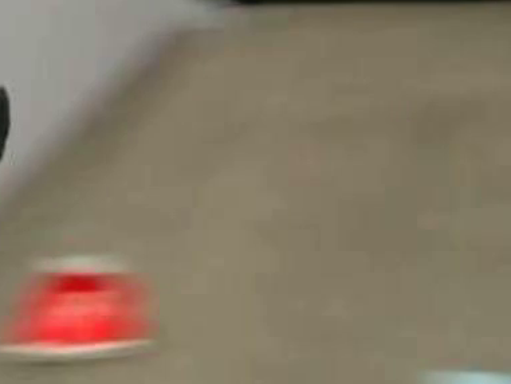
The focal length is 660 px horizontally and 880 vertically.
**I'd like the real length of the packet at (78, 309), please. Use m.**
Roughly 0.185 meters at its longest.

